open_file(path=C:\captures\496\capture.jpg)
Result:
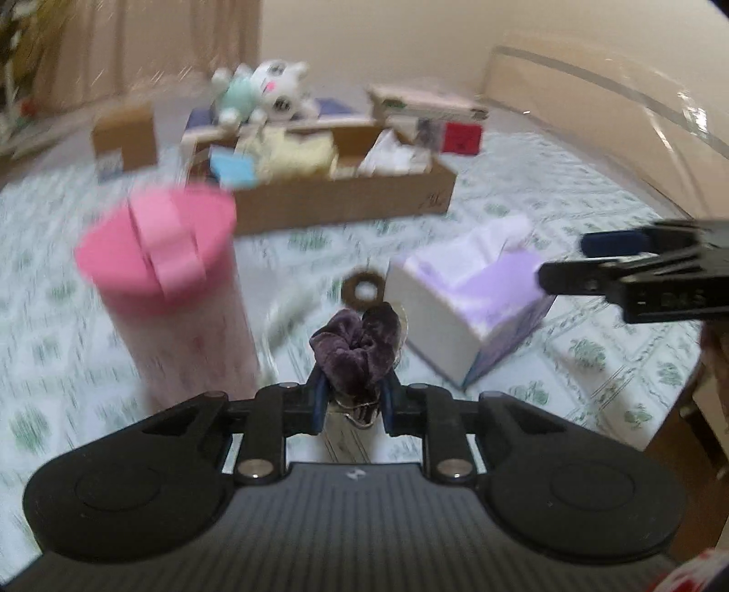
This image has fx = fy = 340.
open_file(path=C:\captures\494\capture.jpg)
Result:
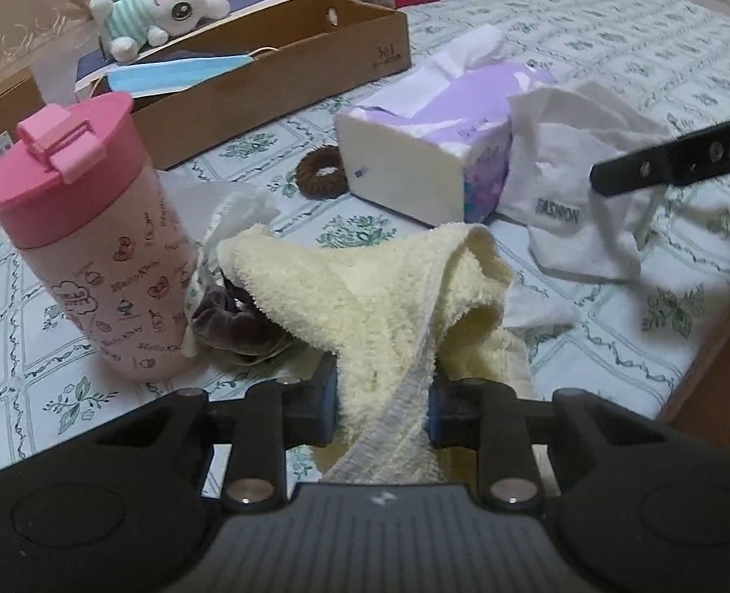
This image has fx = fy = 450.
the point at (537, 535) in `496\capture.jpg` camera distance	3.8 cm.
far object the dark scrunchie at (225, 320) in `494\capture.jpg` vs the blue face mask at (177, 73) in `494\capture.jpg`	The blue face mask.
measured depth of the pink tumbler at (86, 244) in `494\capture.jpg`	16.5 cm.
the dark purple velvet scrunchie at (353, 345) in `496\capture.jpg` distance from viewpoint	14.2 cm.
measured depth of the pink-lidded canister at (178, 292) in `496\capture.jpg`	13.6 cm.
